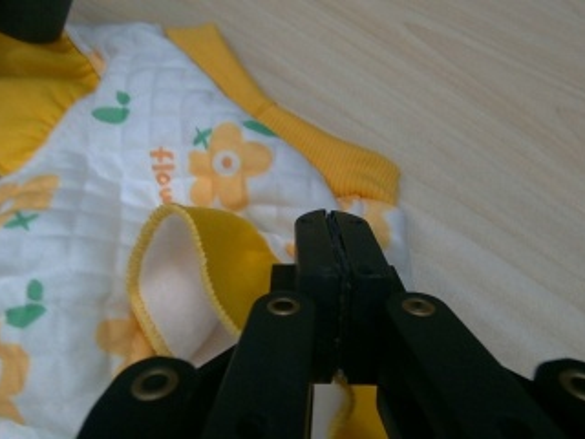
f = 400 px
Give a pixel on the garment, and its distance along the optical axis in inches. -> <72, 275>, 4 inches
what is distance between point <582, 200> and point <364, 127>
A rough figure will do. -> My estimate is 3 inches.
